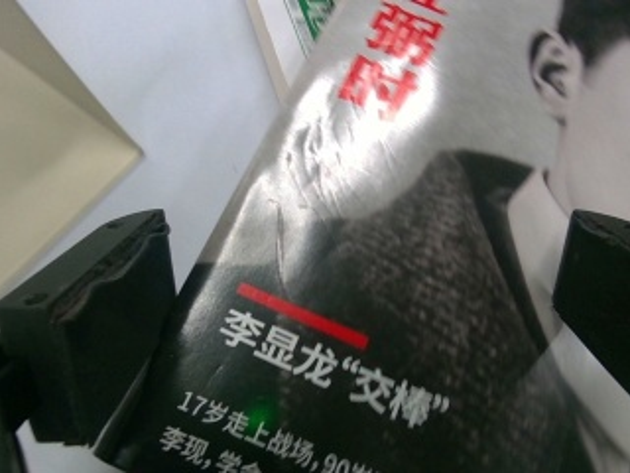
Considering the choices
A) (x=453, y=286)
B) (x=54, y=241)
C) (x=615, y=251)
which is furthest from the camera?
(x=54, y=241)

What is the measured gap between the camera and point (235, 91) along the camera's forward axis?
0.148m

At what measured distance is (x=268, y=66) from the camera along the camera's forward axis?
15.0cm

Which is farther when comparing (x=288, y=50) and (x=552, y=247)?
(x=288, y=50)

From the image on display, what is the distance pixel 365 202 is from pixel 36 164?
103 millimetres

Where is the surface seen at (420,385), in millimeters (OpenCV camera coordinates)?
(22, 31, 87)

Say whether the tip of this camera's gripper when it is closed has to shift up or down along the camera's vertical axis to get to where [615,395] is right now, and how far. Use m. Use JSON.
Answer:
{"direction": "down", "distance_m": 0.035}

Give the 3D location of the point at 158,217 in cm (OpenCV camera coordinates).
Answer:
(-3.1, -0.4, 8.8)

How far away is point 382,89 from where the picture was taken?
0.106 metres

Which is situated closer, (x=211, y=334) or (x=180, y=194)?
(x=211, y=334)

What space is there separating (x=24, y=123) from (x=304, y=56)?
9.0 cm

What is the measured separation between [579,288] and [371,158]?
0.052m

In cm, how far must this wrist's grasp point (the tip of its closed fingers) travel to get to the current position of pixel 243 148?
5.8

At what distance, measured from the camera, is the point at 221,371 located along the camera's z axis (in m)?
0.085

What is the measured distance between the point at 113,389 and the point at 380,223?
0.061 m

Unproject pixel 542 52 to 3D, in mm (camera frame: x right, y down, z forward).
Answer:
(65, -53, 118)

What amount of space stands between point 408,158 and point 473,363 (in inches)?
1.92

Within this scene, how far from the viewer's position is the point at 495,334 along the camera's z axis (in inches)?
3.64

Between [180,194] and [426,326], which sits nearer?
[426,326]

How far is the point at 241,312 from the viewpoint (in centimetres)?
8.8

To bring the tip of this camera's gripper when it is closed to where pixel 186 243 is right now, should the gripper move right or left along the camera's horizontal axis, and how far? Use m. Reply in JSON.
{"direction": "left", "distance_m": 0.054}

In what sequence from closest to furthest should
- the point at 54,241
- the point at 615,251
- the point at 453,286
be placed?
the point at 615,251
the point at 453,286
the point at 54,241

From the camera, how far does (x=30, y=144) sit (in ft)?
0.443

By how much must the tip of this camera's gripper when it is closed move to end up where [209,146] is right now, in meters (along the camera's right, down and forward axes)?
(-0.050, -0.031, 0.029)

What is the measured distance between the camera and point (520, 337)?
0.093 meters

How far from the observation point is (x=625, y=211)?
10.2 cm
